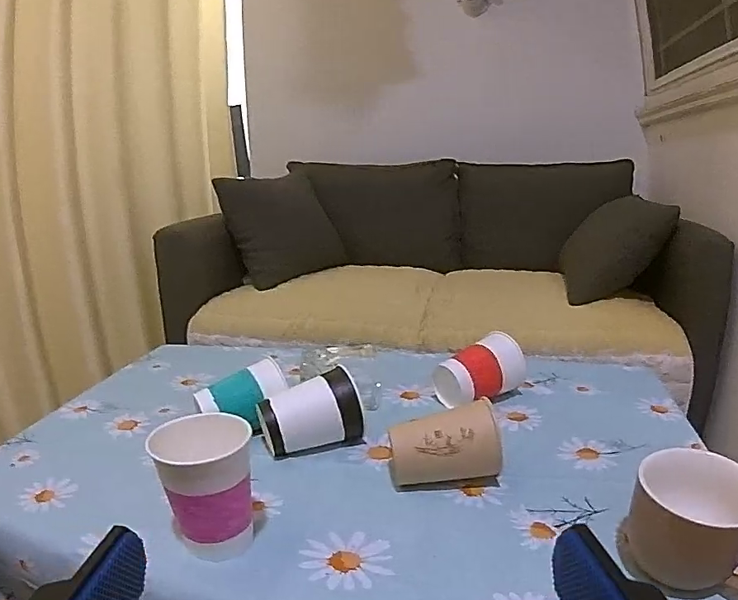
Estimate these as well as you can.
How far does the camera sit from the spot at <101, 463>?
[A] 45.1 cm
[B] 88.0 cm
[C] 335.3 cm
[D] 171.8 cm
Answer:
A
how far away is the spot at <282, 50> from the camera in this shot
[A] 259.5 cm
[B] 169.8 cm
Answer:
B
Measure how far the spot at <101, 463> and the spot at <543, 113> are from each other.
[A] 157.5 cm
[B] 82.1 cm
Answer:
A
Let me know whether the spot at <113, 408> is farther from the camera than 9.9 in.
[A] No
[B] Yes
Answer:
B
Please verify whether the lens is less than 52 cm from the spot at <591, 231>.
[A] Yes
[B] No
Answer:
B
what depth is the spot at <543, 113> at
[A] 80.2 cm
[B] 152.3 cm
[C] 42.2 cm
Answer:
B
